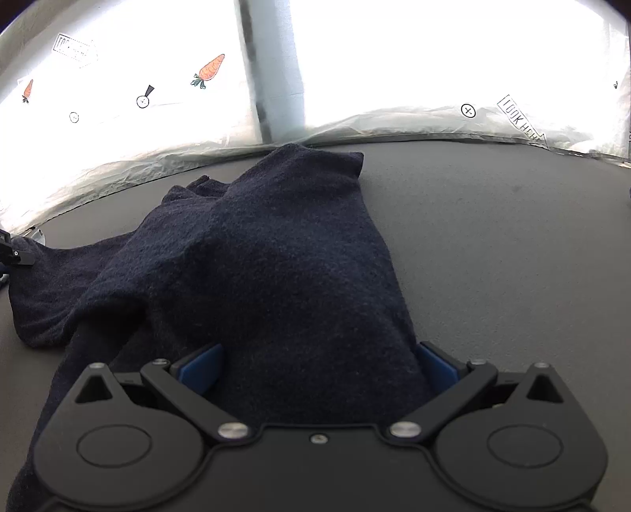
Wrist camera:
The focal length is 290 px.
Q: Can the camera see the navy sweater right now? Format: JSON
A: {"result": true}
Q: What is the distance between the point at (406, 384) and the point at (357, 106), measured point to point (cm)? Format: JSON
A: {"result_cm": 45.0}
Q: More than 40 centimeters between the camera and the point at (116, 174)? Format: JSON
A: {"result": true}
